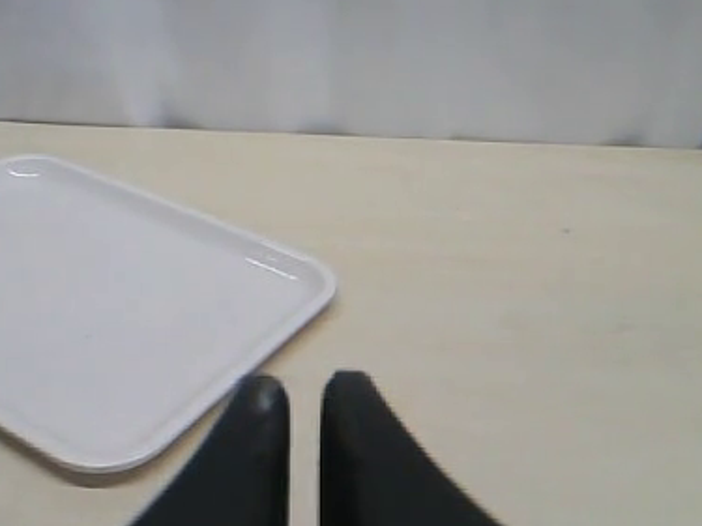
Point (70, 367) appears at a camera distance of four hundred forty-three millimetres.
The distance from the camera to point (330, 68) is six hundred seventy-seven millimetres.
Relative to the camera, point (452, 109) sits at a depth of seven hundred millimetres.
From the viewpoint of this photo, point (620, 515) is three hundred ninety-eight millimetres away.
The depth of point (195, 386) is four hundred thirty-nine millimetres.
